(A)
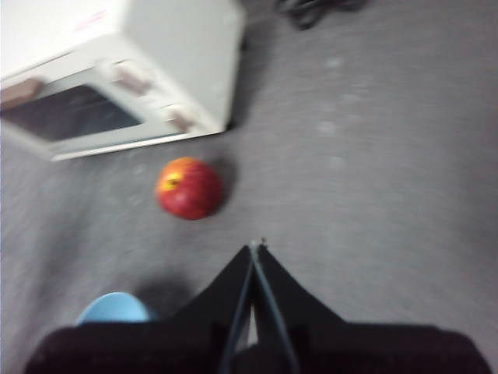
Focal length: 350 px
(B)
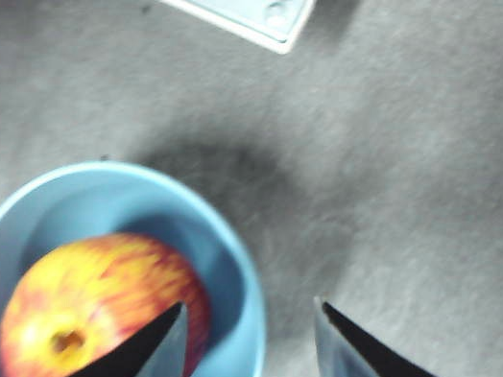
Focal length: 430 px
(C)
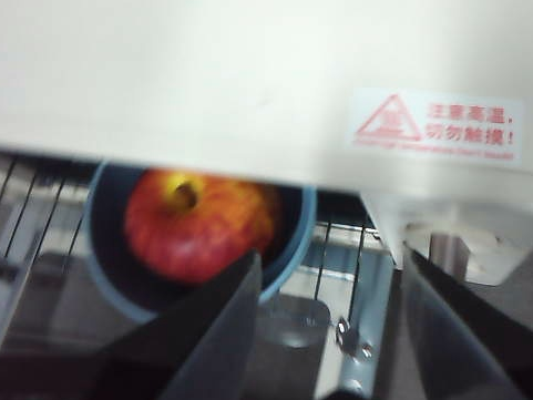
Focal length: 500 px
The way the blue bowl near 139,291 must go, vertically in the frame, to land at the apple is up.
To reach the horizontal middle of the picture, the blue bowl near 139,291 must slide right.
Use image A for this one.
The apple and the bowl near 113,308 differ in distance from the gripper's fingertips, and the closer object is the apple.
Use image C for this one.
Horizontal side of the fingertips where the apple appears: left
